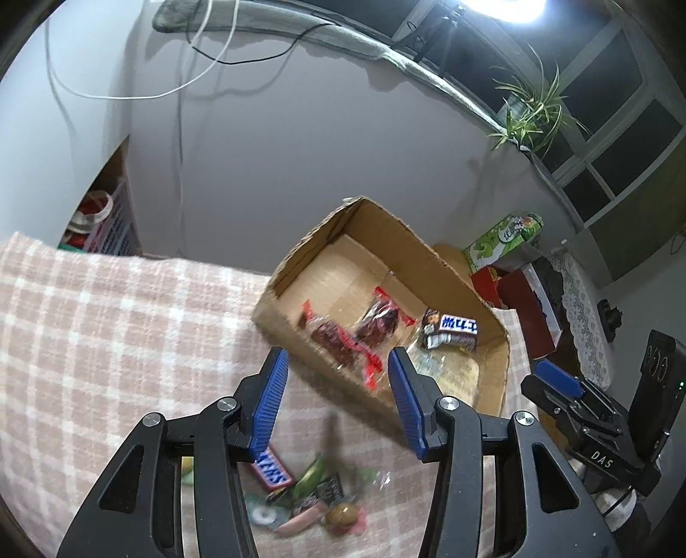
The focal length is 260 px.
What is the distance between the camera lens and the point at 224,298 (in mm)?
219

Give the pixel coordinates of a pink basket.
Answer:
(107, 228)

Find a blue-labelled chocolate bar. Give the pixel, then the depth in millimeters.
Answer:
[452,333], 239 millimeters

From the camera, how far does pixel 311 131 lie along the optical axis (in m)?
0.49

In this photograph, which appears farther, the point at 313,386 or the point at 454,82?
the point at 454,82

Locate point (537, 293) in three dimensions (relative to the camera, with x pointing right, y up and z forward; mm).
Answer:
(738, -29, 774)

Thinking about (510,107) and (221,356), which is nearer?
(221,356)

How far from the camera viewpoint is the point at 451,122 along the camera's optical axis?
466 millimetres

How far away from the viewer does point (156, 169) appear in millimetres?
491

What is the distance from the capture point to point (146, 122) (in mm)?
376

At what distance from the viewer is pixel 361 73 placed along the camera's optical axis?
374mm

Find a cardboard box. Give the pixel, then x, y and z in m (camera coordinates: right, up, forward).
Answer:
(446,268), at (0.124, 0.019, 0.284)

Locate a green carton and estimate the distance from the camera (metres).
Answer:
(502, 241), 0.775 metres

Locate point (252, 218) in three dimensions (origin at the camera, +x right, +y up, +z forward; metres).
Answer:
(-0.242, 0.188, 0.700)

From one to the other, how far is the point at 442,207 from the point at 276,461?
0.75m

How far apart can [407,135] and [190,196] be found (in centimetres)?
56.1

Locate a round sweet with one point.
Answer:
(341, 513)

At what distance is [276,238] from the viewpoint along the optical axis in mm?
793

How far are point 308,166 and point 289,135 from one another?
96 millimetres

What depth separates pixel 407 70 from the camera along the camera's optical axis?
36.3cm

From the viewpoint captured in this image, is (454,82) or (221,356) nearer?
(221,356)

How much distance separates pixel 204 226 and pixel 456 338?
2.388 feet
